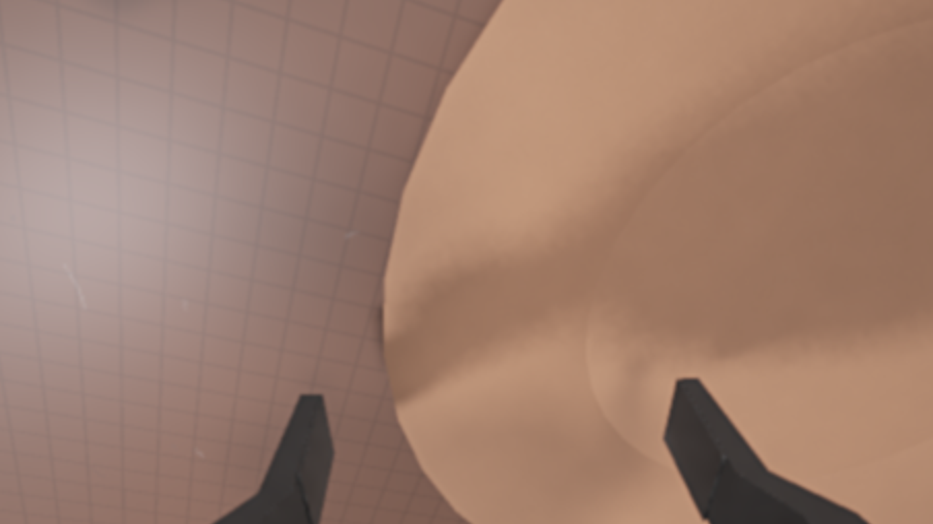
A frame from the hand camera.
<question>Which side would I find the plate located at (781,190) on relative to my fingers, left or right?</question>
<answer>It's right for the plate located at (781,190).</answer>
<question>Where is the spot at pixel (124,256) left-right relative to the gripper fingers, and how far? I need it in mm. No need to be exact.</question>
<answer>Roughly 85 mm to the left.</answer>
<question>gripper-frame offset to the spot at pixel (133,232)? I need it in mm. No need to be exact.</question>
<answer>81 mm to the left, 39 mm up and 19 mm forward in the hand's frame.</answer>
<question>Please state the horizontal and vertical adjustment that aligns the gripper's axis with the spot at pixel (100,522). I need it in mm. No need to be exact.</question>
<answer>124 mm to the left and 64 mm down.</answer>
